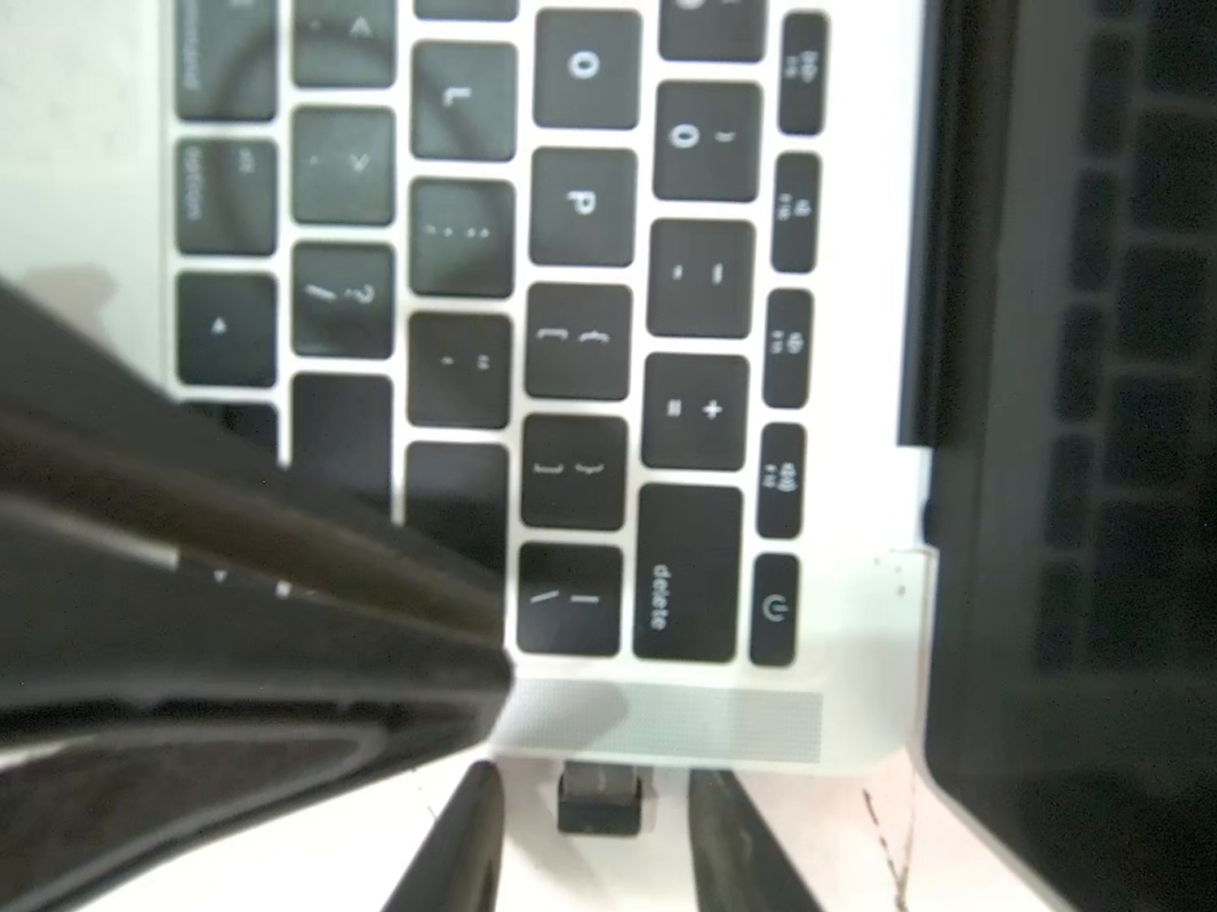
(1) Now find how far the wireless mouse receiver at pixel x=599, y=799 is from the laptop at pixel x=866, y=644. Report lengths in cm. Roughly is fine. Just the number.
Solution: 5
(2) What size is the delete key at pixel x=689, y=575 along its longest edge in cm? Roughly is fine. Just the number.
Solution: 3
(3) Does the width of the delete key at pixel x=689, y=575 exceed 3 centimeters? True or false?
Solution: False
